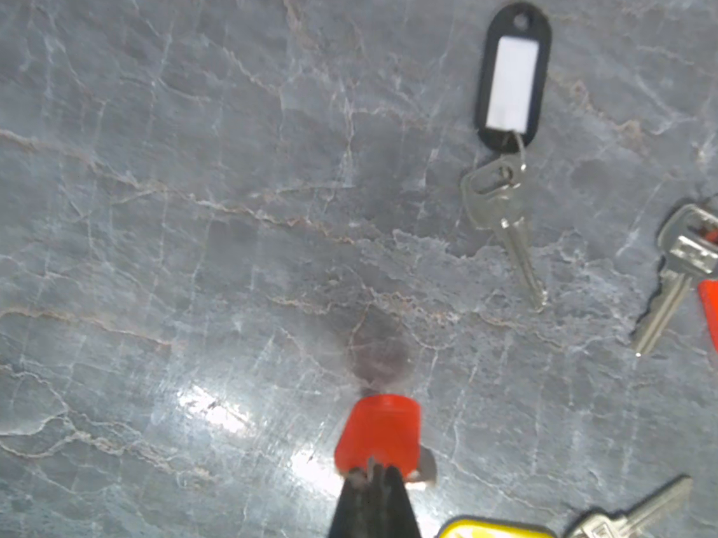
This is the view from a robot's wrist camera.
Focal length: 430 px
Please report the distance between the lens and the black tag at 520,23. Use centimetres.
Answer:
14.9 centimetres
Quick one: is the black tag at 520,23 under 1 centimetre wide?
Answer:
no
